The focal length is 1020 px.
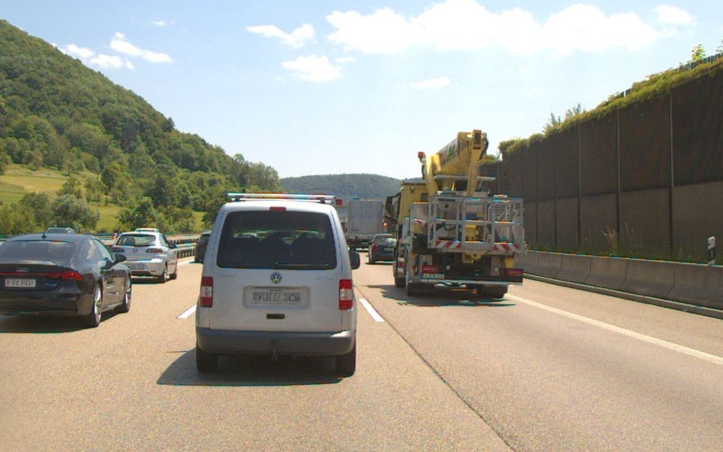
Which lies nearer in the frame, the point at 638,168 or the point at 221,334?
the point at 221,334

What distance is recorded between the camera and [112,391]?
380 inches

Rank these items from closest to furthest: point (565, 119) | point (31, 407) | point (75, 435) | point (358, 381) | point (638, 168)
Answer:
point (75, 435)
point (31, 407)
point (358, 381)
point (638, 168)
point (565, 119)

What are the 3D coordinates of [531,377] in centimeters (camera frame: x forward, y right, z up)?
(1086, 179, -154)

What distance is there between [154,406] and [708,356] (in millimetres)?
7588

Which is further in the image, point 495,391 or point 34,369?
point 34,369

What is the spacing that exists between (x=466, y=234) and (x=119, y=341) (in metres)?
10.4

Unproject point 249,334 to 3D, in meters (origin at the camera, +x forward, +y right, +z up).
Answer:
(10.04, -1.10, -1.03)

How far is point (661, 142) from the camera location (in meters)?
30.3

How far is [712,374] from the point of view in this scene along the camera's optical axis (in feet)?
37.6

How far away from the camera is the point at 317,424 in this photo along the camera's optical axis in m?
8.05

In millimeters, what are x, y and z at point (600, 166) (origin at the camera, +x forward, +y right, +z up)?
(36610, 8488, 2020)

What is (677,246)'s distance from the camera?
29.0m

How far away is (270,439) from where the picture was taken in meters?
7.46

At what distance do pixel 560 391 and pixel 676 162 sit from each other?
20.7 meters

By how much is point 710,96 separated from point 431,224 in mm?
8472

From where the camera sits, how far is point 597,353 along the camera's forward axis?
13.3 metres

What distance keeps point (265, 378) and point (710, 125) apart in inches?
756

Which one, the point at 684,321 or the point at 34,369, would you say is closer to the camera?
the point at 34,369

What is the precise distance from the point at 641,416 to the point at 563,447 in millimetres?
1714

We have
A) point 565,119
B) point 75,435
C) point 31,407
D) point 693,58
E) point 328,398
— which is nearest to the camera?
point 75,435

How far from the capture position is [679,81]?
28.6 m

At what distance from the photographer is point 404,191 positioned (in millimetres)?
29215
